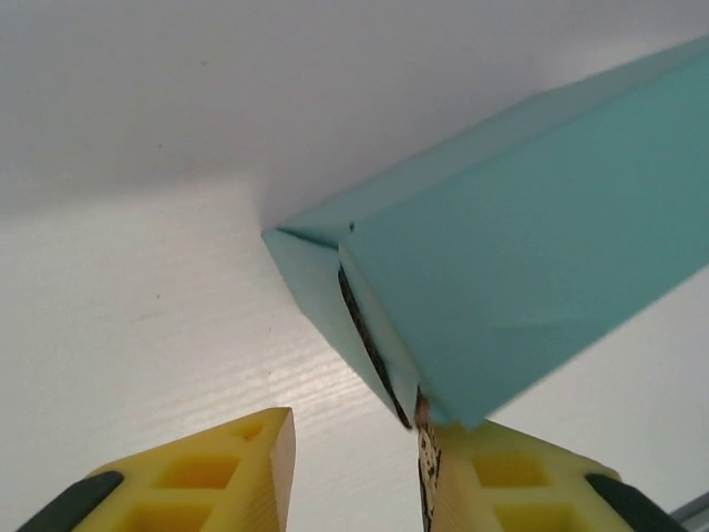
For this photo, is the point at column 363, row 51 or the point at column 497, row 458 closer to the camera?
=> The point at column 497, row 458.
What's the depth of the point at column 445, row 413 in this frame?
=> Approx. 66 millimeters.
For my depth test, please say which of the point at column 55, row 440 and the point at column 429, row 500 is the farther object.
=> The point at column 55, row 440.
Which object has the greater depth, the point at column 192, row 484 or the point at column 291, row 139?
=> The point at column 291, row 139.
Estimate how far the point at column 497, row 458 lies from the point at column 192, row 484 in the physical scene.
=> Approx. 51 millimeters.
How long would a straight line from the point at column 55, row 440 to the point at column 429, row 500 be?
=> Approx. 151 millimeters.
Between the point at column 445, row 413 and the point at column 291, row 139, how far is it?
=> Approx. 134 millimeters.
